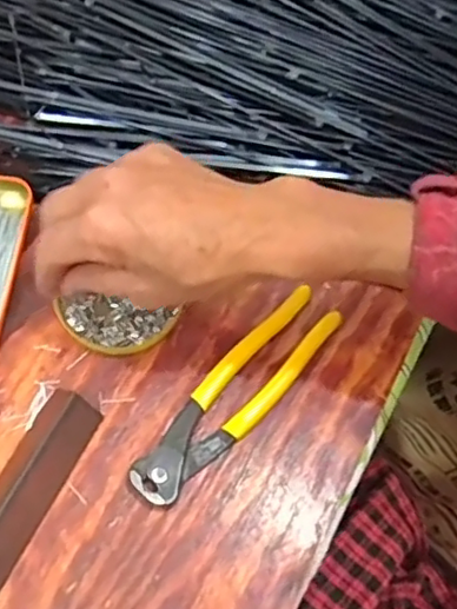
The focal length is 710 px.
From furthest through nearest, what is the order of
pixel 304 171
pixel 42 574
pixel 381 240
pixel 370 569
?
1. pixel 370 569
2. pixel 304 171
3. pixel 42 574
4. pixel 381 240

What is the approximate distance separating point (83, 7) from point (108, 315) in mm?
225

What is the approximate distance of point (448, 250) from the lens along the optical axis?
33.9cm

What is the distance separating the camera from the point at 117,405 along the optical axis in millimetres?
426

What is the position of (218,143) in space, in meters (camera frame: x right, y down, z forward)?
(-0.007, -0.112, 0.489)

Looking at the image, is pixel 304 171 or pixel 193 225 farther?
pixel 304 171

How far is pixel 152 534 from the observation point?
395 mm

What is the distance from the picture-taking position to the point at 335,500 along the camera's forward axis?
0.424 metres

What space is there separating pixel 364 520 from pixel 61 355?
0.278m

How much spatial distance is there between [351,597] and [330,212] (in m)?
0.312

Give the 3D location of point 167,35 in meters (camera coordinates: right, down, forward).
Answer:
(-0.044, -0.194, 0.505)

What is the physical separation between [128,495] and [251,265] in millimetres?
157

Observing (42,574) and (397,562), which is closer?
(42,574)

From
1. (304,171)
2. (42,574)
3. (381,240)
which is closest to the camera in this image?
(381,240)

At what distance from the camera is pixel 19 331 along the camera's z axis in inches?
17.34

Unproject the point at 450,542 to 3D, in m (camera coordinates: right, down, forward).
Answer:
(0.334, 0.360, 1.104)

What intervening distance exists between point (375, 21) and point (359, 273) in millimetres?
277

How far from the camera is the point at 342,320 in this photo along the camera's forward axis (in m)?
0.459

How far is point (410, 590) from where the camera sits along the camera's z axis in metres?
0.537

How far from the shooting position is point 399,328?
46.6cm

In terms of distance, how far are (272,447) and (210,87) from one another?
0.822 ft

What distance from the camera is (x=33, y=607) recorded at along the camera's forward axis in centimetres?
37.9
